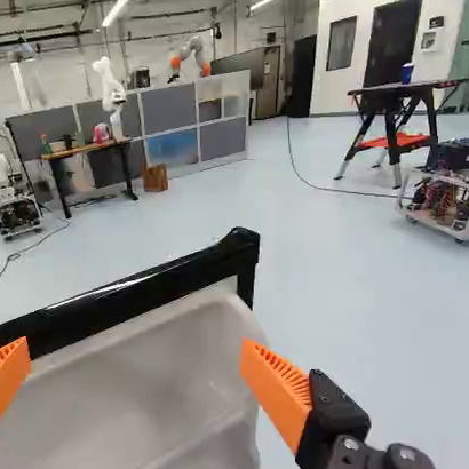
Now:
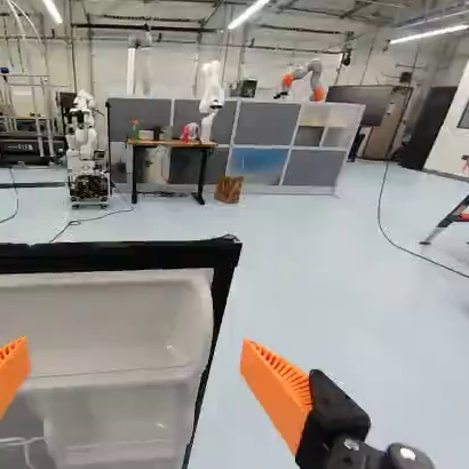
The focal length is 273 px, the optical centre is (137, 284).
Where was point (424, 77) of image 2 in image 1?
[286, 33]
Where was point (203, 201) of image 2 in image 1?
[135, 197]
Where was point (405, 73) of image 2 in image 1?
[270, 34]
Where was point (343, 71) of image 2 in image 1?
[218, 44]
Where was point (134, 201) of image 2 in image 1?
[68, 216]
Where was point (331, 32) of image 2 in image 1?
[196, 11]
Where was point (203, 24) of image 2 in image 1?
[77, 27]
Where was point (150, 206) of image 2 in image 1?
[86, 216]
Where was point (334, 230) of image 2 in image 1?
[261, 189]
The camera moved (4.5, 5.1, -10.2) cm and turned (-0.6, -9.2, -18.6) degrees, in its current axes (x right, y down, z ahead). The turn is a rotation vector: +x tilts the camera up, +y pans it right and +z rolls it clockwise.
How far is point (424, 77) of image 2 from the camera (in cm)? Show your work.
Match in image 1: (286, 33)
Lens distortion: too large to triangulate
Depth by eye ≈ 646.3 cm
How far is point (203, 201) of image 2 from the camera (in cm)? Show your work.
Match in image 1: (135, 197)
Lens distortion: small
Without the rotation = (135, 197) rotated by (0.6, 9.2, 18.6) degrees = (208, 203)
Shift in x = 208 - 203 = 5 px, too small to triangulate
Depth by eye ≈ 351.8 cm
